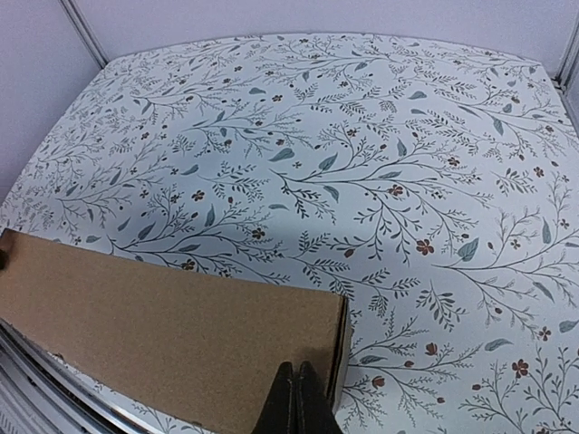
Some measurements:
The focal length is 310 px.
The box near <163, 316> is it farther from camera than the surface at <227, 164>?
Nope.
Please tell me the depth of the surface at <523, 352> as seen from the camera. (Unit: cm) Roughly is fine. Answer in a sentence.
Looking through the camera, the surface at <523, 352> is about 22 centimeters away.
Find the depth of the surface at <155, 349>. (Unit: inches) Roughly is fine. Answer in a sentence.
From the lens, the surface at <155, 349> is about 4 inches away.
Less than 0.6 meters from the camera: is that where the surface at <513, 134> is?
Yep.
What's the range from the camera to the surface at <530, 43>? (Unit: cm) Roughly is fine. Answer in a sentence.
Along the camera's viewing axis, the surface at <530, 43> is 41 centimeters out.
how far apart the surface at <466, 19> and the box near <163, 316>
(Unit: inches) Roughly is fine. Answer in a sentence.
The direct distance between the surface at <466, 19> and the box near <163, 316> works out to 25 inches.
